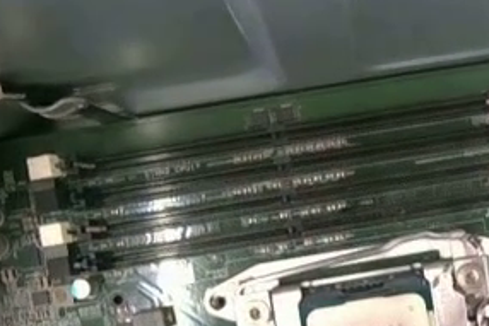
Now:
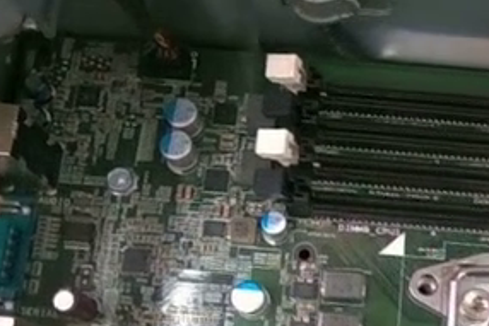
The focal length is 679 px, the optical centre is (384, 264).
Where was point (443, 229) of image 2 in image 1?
[222, 252]
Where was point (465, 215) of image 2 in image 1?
[236, 238]
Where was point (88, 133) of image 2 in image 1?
out of view
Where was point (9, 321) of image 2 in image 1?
out of view
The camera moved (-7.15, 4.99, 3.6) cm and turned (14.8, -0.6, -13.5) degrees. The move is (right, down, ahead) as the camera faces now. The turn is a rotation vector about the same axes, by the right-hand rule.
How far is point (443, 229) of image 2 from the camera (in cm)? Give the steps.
Same point in image 1: (222, 252)
Lens distortion: small
Without the rotation = (222, 252) rotated by (-14.8, 0.6, 13.5) degrees = (213, 391)
Parallax in x = 213 - 443 = -230 px
Pixels from centre = 213 - 384 = -171 px
Depth = (focal length × move right - pixels from centre × move ahead) / parallax = (679 × (-7.15) - (-171) × 3.6) / (-230) = (-4854.85 - (-615.6)) / (-230) = -4239.25 / (-230) = 18.4 cm
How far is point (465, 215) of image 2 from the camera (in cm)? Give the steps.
Same point in image 1: (236, 238)
Lens distortion: small
Without the rotation = (236, 238) rotated by (-14.8, 0.6, 13.5) degrees = (230, 380)
Parallax in x = 230 - 465 = -235 px
Pixels from centre = 230 - 384 = -154 px
Depth = (focal length × move right - pixels from centre × move ahead) / parallax = (679 × (-7.15) - (-154) × 3.6) / (-235) = (-4854.85 - (-554.4)) / (-235) = -4300.45 / (-235) = 18.3 cm
